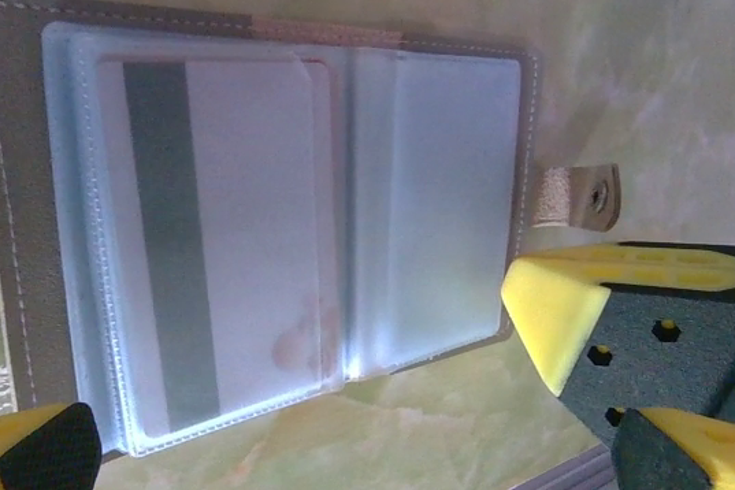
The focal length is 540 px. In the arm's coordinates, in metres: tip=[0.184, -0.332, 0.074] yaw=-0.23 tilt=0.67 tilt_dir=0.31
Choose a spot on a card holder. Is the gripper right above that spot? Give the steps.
Card holder: at (255, 215)
Going straight down, the gripper lands at: (250, 321)
Error right in the image: about 0.002 m
Error up in the image: about 0.027 m
Image right, in the arm's axes = (cos(yaw), sin(yaw)) = (cos(-0.23), sin(-0.23)) = (0.974, -0.228)
Image up, in the arm's axes = (-sin(yaw), cos(yaw)) = (0.228, 0.974)
Move = error right * image right + error up * image up = 0.002 * (0.974, -0.228) + 0.027 * (0.228, 0.974) = (0.008, 0.026) m
Goal = tip + move = (0.184, -0.332) + (0.008, 0.026) = (0.192, -0.306) m
Distance to move = sqrt(0.008^2 + 0.026^2) = 0.027 m
Lined up (within 0.02 m)? 0.027 >= 0.02, so no
